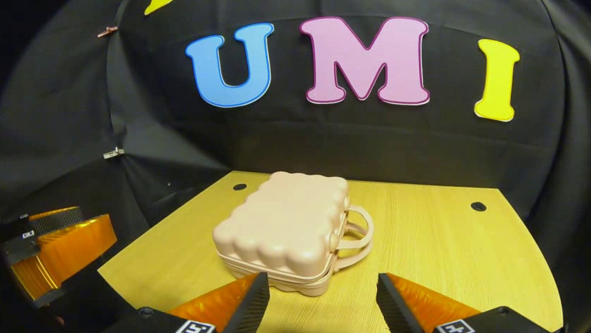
### Pixel (229, 263) farther than pixel (311, 312) by?
6 cm

### What's the depth to pixel (307, 265)?
31 cm

### Of pixel (363, 133) and the table located at (463, 258), which sits deeper in the scene?
Pixel (363, 133)

### Pixel (281, 159) is how far from the camera?
82 cm

### Find the distance between pixel (353, 176) and the camera.
77 cm

